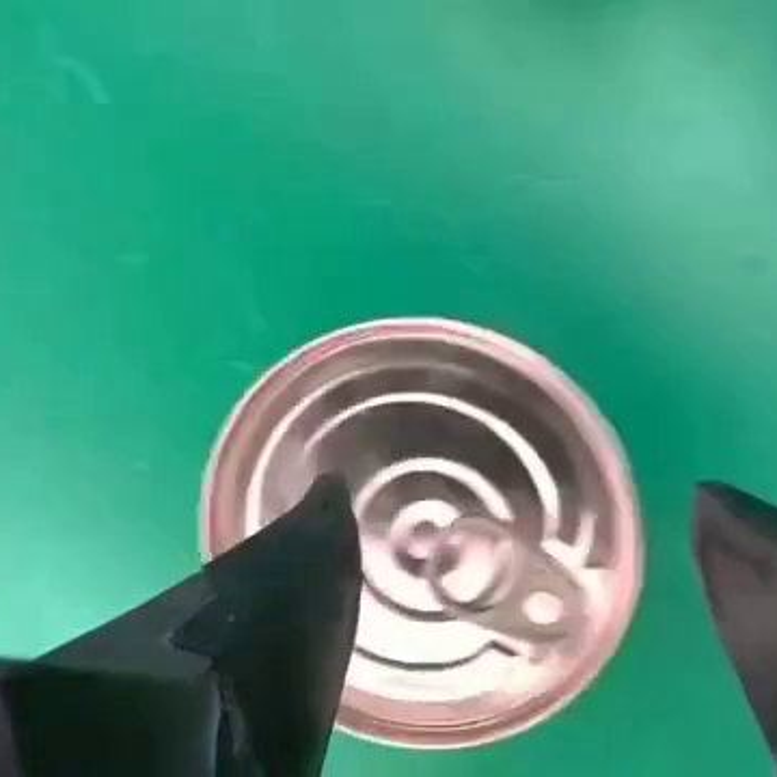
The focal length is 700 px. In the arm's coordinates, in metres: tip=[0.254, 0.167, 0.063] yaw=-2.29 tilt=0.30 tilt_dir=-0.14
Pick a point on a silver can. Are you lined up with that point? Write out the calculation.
Silver can: pixel (419, 406)
Where the gripper would land: (545, 474)
Offset right in the picture: about -0.024 m
Offset up in the picture: about 0.012 m
Picture right, in the arm's axes = (cos(yaw), sin(yaw)) = (cos(-2.29), sin(-2.29)) = (-0.659, -0.752)
Picture up, in the arm's axes = (-sin(yaw), cos(yaw)) = (0.752, -0.659)
Move = offset right * picture right + offset up * picture up = -0.024 * (-0.659, -0.752) + 0.012 * (0.752, -0.659) = (0.025, 0.010) m
New position = tip + move = (0.254, 0.167) + (0.025, 0.010) = (0.279, 0.177) m
Length of the move = sqrt(0.025^2 + 0.010^2) = 0.027 m
Lined up (within 0.02 m)? 0.027 >= 0.02, so no
